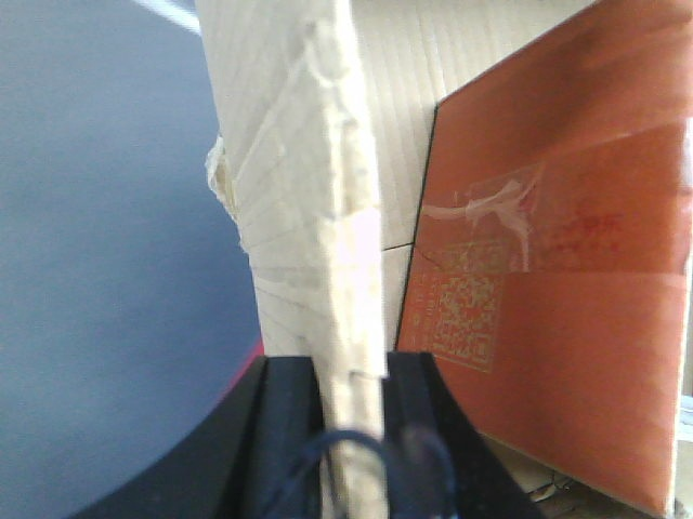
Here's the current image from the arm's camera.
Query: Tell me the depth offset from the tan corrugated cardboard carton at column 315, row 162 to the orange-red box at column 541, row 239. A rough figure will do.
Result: From the camera, the orange-red box at column 541, row 239 is more distant than the tan corrugated cardboard carton at column 315, row 162 by 5in.
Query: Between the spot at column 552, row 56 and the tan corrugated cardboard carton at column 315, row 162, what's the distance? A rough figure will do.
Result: The segment joining the spot at column 552, row 56 and the tan corrugated cardboard carton at column 315, row 162 has a length of 7in.
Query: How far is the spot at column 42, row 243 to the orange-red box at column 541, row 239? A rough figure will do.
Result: From the spot at column 42, row 243 to the orange-red box at column 541, row 239 it is 19in.
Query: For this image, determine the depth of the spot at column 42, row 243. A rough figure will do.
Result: From where the picture was taken, the spot at column 42, row 243 is about 21in away.
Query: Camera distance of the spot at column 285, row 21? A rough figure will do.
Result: The z-distance from the camera to the spot at column 285, row 21 is 4in.
